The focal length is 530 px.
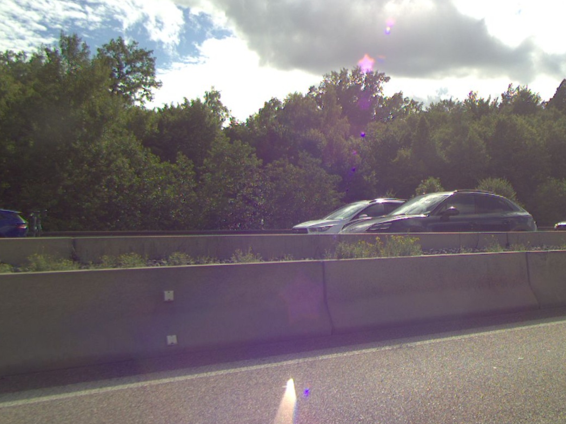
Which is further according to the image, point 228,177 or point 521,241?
point 228,177

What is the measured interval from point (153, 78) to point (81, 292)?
6805 centimetres

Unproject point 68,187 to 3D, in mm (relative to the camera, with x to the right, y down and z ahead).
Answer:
(-11802, -1342, 31162)

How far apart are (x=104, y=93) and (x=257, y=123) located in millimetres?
29571

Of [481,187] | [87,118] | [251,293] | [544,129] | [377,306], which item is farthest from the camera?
[544,129]

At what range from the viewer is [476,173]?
56366 millimetres

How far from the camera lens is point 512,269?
7.57 metres

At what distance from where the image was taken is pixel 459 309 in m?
6.86

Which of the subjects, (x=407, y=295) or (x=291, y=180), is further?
(x=291, y=180)

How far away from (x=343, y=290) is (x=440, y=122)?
2573 inches

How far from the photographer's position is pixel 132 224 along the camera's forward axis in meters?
33.1

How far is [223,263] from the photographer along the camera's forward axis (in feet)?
19.0

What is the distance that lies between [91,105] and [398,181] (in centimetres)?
3117

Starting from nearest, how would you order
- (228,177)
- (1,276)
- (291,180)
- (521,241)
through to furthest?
(1,276) < (521,241) < (228,177) < (291,180)

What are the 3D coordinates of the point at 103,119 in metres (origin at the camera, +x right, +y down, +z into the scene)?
(-10.11, -5.10, 31.56)

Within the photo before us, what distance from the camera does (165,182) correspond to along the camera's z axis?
35.0 meters

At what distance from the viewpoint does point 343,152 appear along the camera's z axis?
53929 mm

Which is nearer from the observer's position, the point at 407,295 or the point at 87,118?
the point at 407,295

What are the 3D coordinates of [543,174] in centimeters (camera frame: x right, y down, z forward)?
(2975, -407, 5800)

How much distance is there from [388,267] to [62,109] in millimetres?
28419

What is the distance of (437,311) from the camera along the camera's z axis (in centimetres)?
675

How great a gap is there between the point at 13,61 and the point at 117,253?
61.0 meters

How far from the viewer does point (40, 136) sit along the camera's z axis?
31.1 m
